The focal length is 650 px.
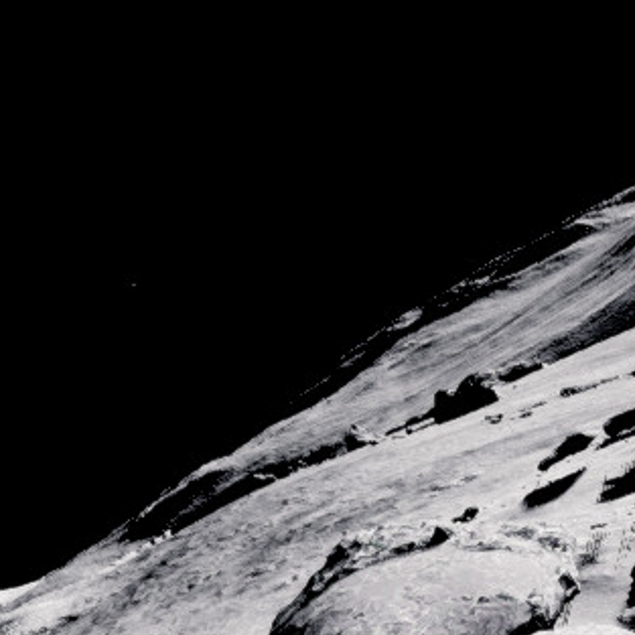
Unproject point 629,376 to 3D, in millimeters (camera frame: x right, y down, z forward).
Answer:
(16864, 3211, 32693)

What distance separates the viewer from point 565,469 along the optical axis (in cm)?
1067

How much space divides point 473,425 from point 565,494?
95.2ft

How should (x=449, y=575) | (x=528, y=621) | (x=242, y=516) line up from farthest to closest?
(x=242, y=516), (x=449, y=575), (x=528, y=621)

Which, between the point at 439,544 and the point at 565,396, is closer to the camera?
the point at 439,544

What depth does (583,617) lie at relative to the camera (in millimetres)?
3616

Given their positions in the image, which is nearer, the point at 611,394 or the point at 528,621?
the point at 528,621

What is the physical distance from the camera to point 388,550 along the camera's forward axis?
4.09m

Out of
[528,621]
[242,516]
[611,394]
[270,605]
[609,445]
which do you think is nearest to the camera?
[528,621]

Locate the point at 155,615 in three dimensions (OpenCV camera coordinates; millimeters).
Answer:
(-6818, 12877, 27592)

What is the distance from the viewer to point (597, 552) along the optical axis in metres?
4.49

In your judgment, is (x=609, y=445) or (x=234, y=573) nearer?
(x=609, y=445)

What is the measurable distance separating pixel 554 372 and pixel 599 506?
52823 mm

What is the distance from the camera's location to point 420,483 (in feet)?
72.8

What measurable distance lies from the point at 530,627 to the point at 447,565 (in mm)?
691

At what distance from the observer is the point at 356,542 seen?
4658 millimetres

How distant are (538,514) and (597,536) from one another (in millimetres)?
3054

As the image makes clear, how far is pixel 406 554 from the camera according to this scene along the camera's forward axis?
12.8 feet

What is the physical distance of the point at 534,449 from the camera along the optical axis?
60.2 ft

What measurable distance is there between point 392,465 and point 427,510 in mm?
14973

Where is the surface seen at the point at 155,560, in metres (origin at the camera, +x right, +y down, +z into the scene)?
(-13.98, 21.79, 57.65)

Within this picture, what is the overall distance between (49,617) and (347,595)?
213 ft

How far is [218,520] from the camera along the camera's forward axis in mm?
56331
